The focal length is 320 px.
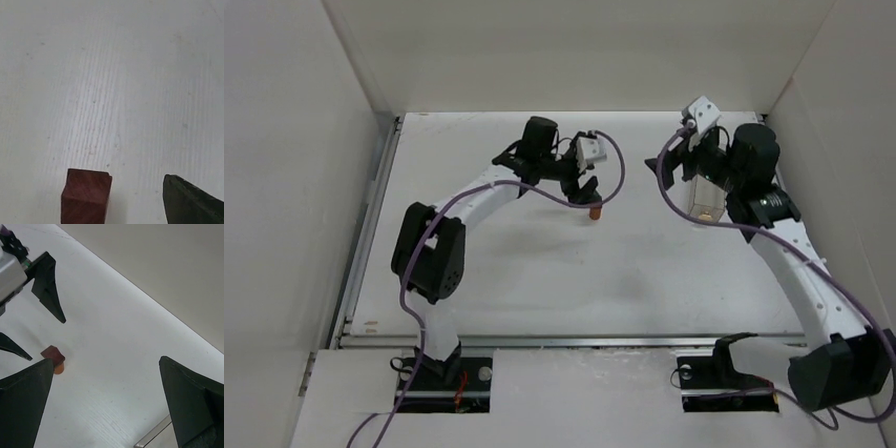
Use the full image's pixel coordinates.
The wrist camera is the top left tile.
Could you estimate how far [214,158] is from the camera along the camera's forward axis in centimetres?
29.5

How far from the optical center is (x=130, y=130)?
30.5cm

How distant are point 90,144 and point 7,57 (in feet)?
0.42

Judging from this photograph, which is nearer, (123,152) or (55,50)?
(123,152)

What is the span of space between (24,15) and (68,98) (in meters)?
0.11

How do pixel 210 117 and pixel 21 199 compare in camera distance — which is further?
pixel 210 117

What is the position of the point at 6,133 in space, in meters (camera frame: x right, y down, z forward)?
(-0.104, 0.021, 0.307)

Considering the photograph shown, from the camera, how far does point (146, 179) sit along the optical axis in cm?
28.9

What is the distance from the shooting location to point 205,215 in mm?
96

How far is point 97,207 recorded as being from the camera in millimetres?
197

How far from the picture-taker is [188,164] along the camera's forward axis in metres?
0.29

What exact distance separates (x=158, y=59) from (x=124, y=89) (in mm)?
45

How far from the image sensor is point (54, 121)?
31.0 centimetres

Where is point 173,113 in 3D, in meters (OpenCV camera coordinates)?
(0.057, 0.002, 0.310)

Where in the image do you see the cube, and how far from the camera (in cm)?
(87, 199), 19.7 cm

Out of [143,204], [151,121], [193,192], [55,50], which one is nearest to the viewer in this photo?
[193,192]

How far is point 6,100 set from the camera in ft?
1.04

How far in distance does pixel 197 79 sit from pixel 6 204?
0.22 meters
